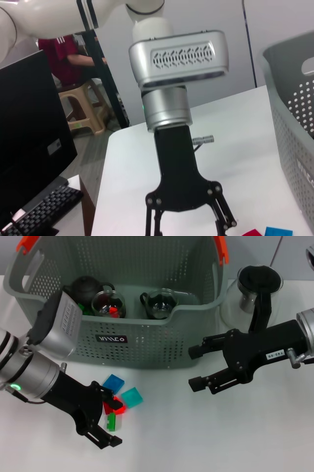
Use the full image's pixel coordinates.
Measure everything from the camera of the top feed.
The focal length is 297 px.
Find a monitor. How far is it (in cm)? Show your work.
Position in the image: (29, 133)
Endpoints: (38, 52), (38, 192)
Size in the image = 192 - 52 = 140 px
True size: about 38.3 cm
Depth = focal length * true size / size in the image = 297 * 38.3 / 140 = 81.3 cm
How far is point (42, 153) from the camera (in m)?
0.825
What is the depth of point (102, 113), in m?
2.571
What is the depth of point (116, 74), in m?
0.813
